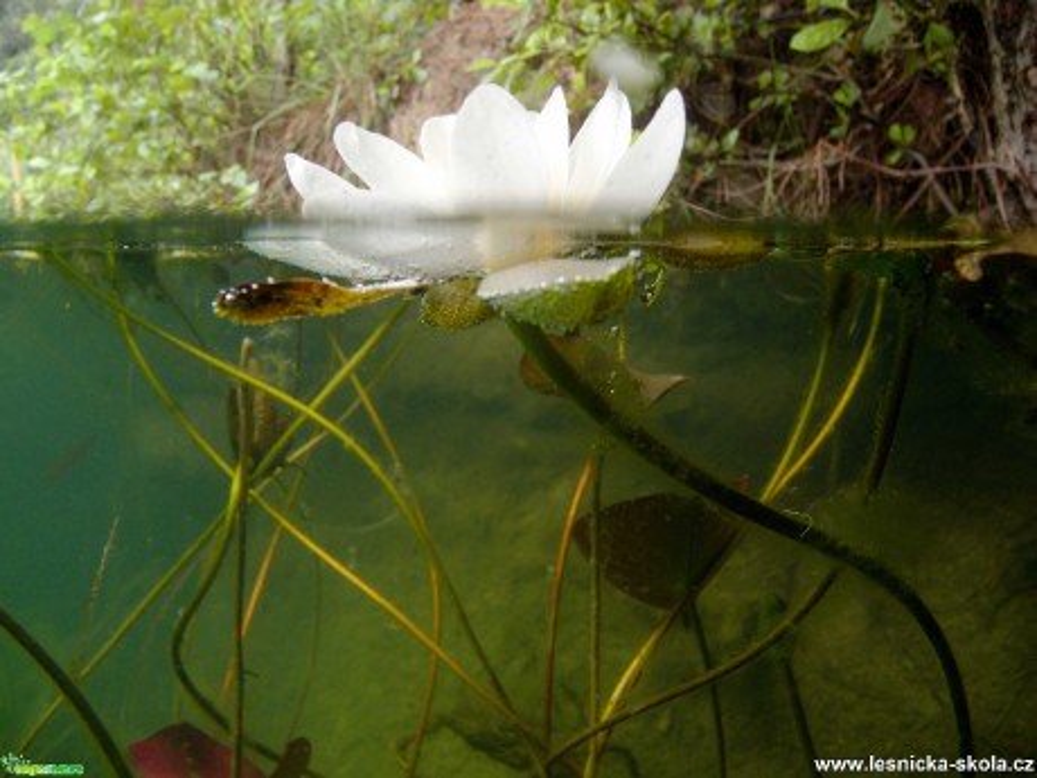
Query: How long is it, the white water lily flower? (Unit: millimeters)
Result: approx. 123 mm
